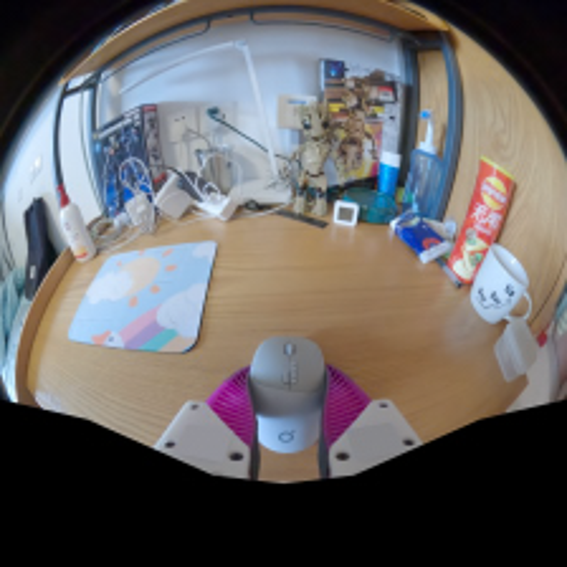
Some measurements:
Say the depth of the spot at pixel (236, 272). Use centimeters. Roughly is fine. About 31 cm.
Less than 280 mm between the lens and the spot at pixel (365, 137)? no
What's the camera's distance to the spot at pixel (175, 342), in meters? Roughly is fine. That's 0.22 m.
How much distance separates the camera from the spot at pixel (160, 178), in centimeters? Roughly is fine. That's 47 cm.
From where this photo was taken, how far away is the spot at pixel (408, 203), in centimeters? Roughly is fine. The spot at pixel (408, 203) sits about 43 cm away.
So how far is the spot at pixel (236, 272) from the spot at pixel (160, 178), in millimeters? Straight line: 403 mm.
